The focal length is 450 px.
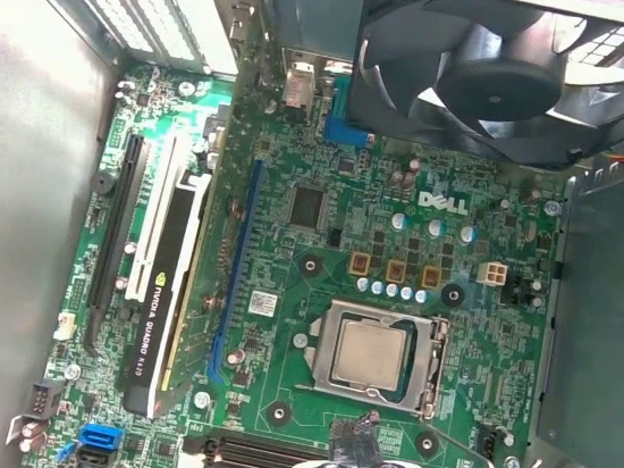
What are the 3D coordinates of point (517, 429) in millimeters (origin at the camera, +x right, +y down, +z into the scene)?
(104, 99, 220)

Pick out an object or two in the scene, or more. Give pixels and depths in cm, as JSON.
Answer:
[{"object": "large black fan", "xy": [516, 61], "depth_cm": 12.5}, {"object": "cpu", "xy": [371, 352], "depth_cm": 21.9}, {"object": "graphics card", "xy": [166, 289], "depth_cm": 16.1}, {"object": "motherboard socket", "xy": [431, 361], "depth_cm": 21.7}]

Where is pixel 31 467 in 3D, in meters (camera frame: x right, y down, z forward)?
(-0.136, 0.113, 0.215)

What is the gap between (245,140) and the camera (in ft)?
0.64

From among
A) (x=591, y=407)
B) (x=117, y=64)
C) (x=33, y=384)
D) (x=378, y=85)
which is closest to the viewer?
(x=378, y=85)

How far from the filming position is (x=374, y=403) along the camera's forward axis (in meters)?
0.22

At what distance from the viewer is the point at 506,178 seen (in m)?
0.24

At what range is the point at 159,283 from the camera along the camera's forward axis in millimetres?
161

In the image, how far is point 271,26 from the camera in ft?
0.62

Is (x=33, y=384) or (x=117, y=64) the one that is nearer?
(x=33, y=384)

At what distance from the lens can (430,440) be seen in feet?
0.72

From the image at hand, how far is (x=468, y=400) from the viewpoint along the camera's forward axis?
22.2 centimetres

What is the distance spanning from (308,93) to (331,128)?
0.077 ft

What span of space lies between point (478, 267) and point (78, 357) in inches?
8.23

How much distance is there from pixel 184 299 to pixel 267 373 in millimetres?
84

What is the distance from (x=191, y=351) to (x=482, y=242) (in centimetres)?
15.3

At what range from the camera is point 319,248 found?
233 millimetres

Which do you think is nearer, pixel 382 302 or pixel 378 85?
pixel 378 85
